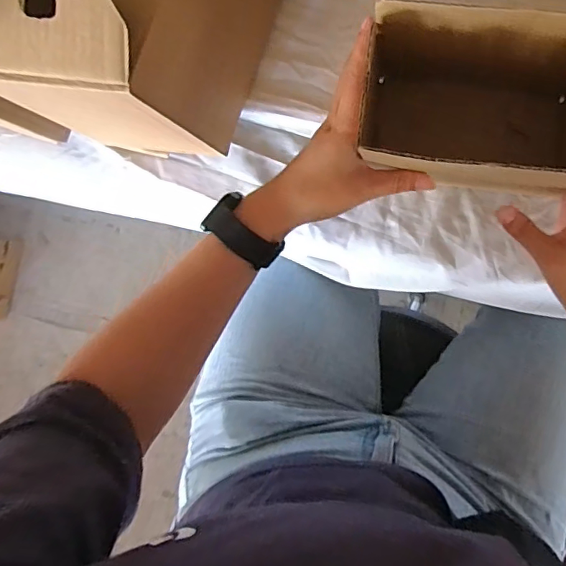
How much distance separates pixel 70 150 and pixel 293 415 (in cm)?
34.8

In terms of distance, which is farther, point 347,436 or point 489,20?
point 347,436

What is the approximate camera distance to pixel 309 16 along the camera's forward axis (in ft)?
1.523

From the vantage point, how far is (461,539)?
1.001 feet

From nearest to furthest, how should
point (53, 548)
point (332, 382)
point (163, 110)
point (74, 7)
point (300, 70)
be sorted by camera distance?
point (53, 548), point (74, 7), point (163, 110), point (300, 70), point (332, 382)

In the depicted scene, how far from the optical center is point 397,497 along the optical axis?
1.405ft

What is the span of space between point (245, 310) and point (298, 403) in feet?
0.376

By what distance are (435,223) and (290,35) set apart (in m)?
0.241

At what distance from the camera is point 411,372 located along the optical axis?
607 millimetres

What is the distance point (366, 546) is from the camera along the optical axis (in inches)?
11.30

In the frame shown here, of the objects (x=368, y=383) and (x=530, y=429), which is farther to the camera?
(x=368, y=383)

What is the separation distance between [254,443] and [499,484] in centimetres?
24.8

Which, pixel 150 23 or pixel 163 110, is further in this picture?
pixel 163 110

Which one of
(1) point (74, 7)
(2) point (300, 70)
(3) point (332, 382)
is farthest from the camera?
(3) point (332, 382)

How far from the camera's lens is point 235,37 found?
0.406m

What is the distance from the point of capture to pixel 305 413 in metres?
0.533

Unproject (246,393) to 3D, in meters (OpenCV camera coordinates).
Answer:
(-0.030, 0.109, 0.562)

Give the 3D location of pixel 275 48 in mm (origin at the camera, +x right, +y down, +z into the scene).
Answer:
(-6, -238, 468)

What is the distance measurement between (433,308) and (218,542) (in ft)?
2.776

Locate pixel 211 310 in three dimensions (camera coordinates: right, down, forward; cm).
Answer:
(-4.8, 1.6, 39.2)

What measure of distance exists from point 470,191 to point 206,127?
0.248 metres

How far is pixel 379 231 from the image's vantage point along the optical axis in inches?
18.02

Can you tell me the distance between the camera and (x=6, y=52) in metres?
0.340
